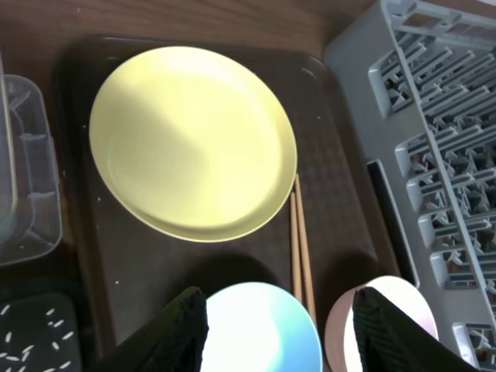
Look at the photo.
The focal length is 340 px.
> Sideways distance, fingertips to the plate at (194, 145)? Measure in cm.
7.7 cm to the left
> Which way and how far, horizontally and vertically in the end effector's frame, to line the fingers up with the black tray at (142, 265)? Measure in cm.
10.8 cm to the left / 10.0 cm down
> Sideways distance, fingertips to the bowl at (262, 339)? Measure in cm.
1.3 cm to the left
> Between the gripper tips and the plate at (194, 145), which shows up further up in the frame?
the plate at (194, 145)
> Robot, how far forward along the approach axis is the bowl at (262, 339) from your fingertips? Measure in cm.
approximately 13.2 cm
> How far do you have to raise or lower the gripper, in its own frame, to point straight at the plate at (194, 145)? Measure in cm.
3.0 cm down
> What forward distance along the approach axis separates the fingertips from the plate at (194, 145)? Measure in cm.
approximately 22.6 cm
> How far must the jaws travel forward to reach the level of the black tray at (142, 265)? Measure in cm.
approximately 14.0 cm
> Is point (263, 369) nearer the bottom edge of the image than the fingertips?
yes
